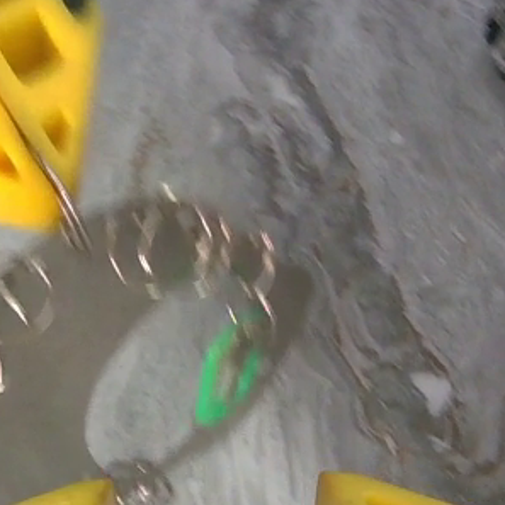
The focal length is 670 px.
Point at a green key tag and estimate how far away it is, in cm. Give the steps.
Position in the image: (215, 408)
Edges: (202, 369), (252, 386)
Size in pixels = √((252 − 202)² + (386 − 369)²) = 53 px
Actual size ≈ 2.5 cm
Depth = focal length × actual size ÷ size in pixels = 670 × 2.5 ÷ 53 = 31.6 cm
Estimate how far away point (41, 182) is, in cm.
12.1
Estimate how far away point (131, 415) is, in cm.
29.5
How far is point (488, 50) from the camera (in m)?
0.496
